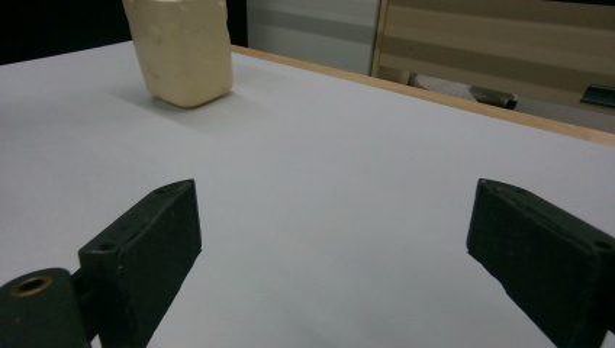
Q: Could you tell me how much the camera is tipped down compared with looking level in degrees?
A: 36
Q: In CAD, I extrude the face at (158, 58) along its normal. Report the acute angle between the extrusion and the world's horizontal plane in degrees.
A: 1
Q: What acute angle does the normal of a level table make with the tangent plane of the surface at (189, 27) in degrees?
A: 1
